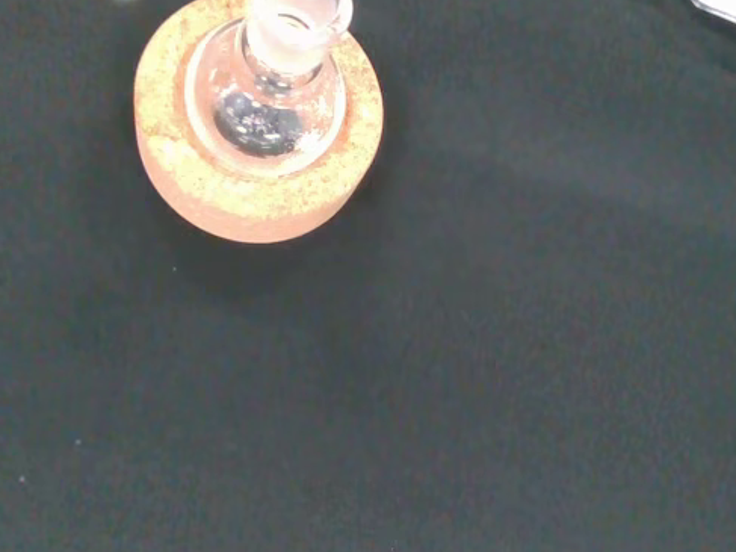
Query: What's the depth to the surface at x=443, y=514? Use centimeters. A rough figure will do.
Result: Its depth is about 31 cm.
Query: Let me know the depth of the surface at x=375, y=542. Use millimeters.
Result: I'd say 303 mm.
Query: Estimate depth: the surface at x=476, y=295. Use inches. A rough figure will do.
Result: That's 13 in.
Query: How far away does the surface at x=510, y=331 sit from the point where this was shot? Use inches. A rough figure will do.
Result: 13 in, roughly.
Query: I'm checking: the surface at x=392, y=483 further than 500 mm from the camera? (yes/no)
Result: no
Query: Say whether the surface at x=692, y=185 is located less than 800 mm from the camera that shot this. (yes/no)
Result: yes
